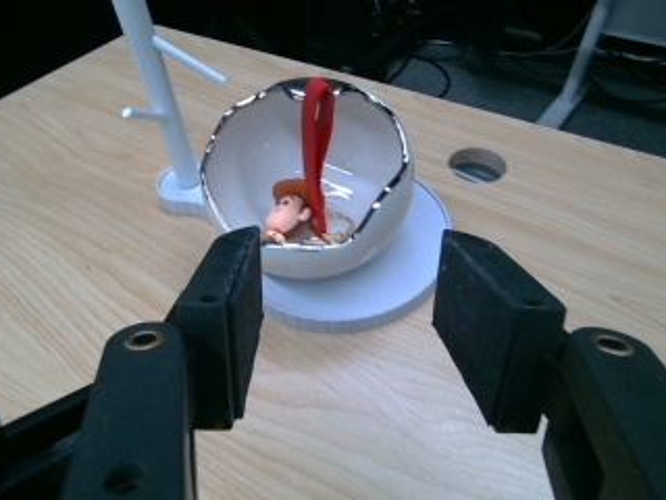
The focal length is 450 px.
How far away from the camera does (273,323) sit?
0.310 meters

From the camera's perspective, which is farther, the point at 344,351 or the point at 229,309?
the point at 344,351

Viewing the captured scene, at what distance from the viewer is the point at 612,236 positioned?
34.7cm

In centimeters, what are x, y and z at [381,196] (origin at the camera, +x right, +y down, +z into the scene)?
(2.7, -3.0, 25.7)

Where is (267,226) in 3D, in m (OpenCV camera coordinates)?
(-0.045, -0.016, 0.304)

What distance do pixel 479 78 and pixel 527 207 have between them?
1.599 meters

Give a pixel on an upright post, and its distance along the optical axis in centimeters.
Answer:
(148,63), 30.7 centimeters

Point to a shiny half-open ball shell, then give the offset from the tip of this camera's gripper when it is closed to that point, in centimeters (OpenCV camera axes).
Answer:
(259, 157), offset (-5.9, -7.5, 22.0)

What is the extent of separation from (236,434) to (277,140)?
203 millimetres

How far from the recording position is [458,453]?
0.249 meters

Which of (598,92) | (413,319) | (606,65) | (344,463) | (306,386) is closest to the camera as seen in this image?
(344,463)

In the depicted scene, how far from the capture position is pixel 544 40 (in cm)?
186.3

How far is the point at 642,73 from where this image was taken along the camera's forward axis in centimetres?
172.4

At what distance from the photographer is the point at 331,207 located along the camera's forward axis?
0.342 metres

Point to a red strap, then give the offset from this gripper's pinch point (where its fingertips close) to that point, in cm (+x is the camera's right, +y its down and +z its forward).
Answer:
(319, 134), offset (-1.2, -7.6, 16.0)

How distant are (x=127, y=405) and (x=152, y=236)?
34.0 centimetres

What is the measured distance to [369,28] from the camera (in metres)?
1.762

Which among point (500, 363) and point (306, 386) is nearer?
point (500, 363)

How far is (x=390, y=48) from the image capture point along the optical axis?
177.0 centimetres

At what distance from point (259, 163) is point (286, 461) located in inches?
7.95
